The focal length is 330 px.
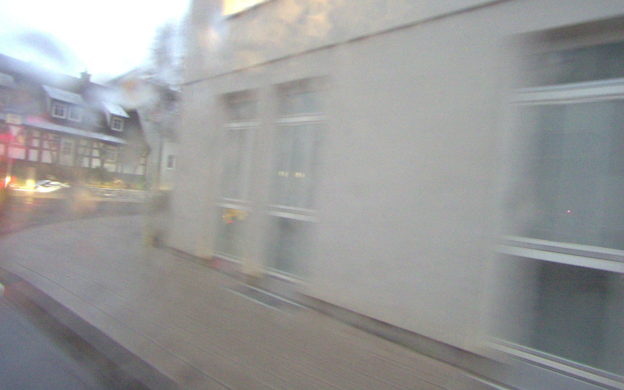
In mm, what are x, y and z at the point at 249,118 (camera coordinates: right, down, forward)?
(-1004, -1179, 5371)

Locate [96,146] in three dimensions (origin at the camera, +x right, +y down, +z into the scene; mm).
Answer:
(-17460, -3771, 27160)

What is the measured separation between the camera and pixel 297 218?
458cm

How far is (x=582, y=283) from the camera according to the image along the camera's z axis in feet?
9.05

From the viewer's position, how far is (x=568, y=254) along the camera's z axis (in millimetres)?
2670

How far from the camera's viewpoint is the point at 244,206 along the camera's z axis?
16.7ft

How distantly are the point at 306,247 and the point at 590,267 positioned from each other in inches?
107

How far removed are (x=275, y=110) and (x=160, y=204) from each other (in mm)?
4168

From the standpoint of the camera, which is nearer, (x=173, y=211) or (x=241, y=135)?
(x=241, y=135)

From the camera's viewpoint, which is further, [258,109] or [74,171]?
[74,171]

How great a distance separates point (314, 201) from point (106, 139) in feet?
95.8

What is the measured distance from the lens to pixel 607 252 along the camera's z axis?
8.32 feet

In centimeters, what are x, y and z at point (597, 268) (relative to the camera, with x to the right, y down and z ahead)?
(222, 55, 255)

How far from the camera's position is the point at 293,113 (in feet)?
16.1

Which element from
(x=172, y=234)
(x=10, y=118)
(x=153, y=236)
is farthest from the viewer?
(x=10, y=118)

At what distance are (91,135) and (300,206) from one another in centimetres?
2860

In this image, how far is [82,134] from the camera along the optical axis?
1026 inches

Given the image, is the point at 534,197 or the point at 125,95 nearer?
the point at 534,197

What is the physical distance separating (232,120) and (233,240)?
1984mm

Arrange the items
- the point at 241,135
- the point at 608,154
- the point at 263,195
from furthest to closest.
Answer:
the point at 241,135 > the point at 263,195 > the point at 608,154

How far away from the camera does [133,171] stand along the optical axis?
29.6 meters

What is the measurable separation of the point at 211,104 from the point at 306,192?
7.79 feet

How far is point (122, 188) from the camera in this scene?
26585mm
